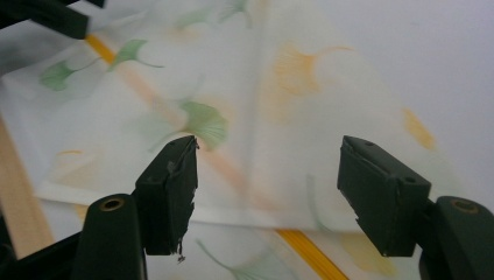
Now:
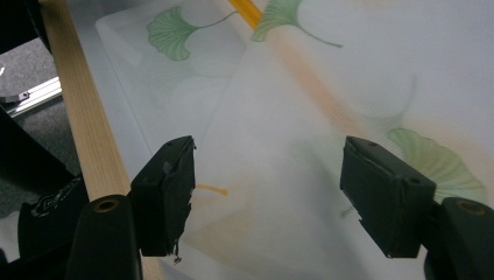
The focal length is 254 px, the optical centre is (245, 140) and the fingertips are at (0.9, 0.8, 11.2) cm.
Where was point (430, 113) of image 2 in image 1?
[207, 92]
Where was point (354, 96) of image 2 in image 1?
[166, 91]
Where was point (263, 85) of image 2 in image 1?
[111, 95]
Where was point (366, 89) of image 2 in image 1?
[173, 86]
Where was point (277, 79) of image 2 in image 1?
[120, 90]
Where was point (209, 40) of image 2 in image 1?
[81, 76]
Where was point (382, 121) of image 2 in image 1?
[180, 101]
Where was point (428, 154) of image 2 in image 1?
[202, 112]
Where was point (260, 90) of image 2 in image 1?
[109, 97]
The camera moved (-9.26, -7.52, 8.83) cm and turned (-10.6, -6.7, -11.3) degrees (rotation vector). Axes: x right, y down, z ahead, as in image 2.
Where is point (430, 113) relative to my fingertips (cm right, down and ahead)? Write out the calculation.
In image 1: (207, 92)
Lens distortion: small
With the camera's turn undone = (207, 92) rotated by (10.6, 6.7, 11.3) degrees = (251, 38)
Disparity in x = 251 − 430 = -179 px
Pixels from centre = 251 − 245 = 6 px
Depth = (focal length × move right − pixels from centre × move ahead) / disparity = (254 × (-9.26) − 6 × 8.83) / (-179) = (-2352.04 − 52.98) / (-179) = -2405.02 / (-179) = 13.4 cm
Right of the camera = (x − centre x) × depth / focal length = (430 − 245) × 13.4 / 254 = 9.8 cm
Down from the camera = (y − centre y) × depth / focal length = (113 − 140) × 13.4 / 254 = -1.4 cm
From the fingertips = (right, down, depth) − fingertips = (9.8, -1.4, 13.4) − (0.9, 0.8, 11.2) = (8.9, -2.2, 2.2) cm
Between the fingers? no
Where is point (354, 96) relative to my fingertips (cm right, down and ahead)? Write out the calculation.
In image 1: (166, 91)
Lens distortion: small
With the camera's turn undone = (166, 91) rotated by (10.6, 6.7, 11.3) degrees = (210, 30)
Disparity in x = 210 − 354 = -144 px
Pixels from centre = 210 − 245 = -35 px
Depth = (focal length × move right − pixels from centre × move ahead) / disparity = (254 × (-9.26) − (-35) × 8.83) / (-144) = (-2352.04 − (-309.05)) / (-144) = -2042.99 / (-144) = 14.2 cm
Right of the camera = (x − centre x) × depth / focal length = (354 − 245) × 14.2 / 254 = 6.1 cm
Down from the camera = (y − centre y) × depth / focal length = (96 − 140) × 14.2 / 254 = -2.5 cm
From the fingertips = (right, down, depth) − fingertips = (6.1, -2.5, 14.2) − (0.9, 0.8, 11.2) = (5.2, -3.3, 3.0) cm
Between the fingers? no
